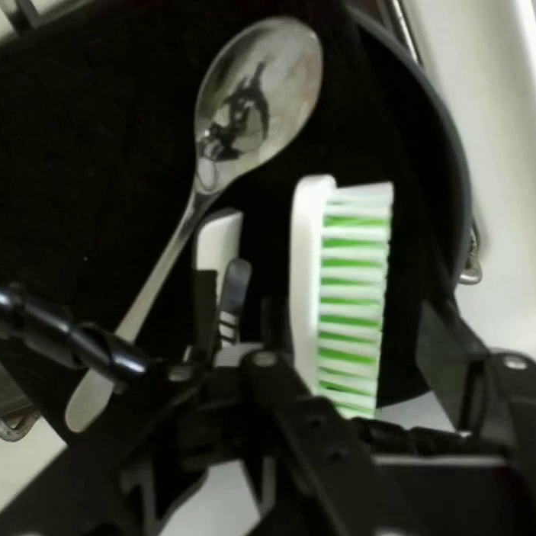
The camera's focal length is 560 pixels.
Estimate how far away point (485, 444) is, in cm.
11.1
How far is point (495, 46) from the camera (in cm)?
25.8
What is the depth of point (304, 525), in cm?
8.2
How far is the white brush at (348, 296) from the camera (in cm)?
16.3
